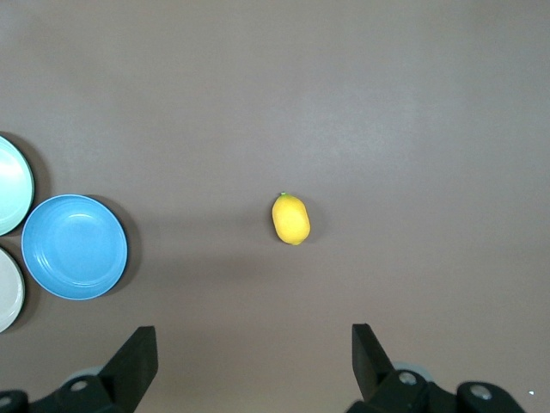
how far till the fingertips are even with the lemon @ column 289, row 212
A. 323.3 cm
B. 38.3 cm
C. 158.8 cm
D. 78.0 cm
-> B
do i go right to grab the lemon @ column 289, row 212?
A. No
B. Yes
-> B
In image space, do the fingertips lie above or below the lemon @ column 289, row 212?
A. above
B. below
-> B
